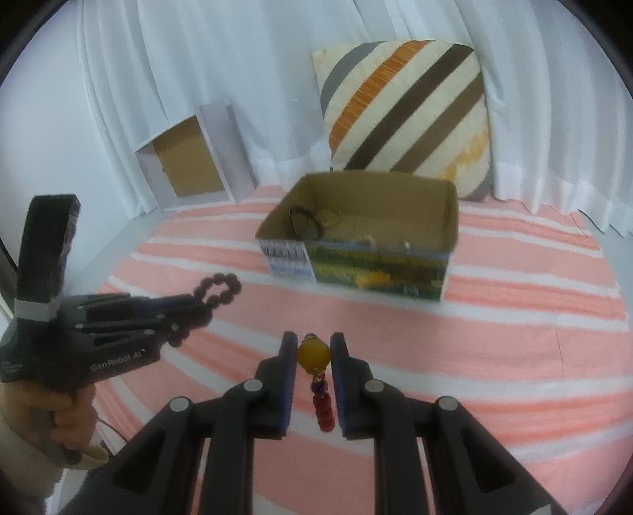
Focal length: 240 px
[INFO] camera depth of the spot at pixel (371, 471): 16.8 cm
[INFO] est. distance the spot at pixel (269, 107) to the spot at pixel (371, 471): 69.5 cm
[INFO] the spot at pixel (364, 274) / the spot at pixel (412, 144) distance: 30.8 cm
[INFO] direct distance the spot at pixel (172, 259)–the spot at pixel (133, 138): 62.7 cm
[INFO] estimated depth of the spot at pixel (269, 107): 49.1 cm
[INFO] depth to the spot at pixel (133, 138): 65.2 cm
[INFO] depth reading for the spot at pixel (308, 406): 23.5 cm
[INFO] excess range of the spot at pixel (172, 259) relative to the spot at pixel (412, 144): 12.8 cm
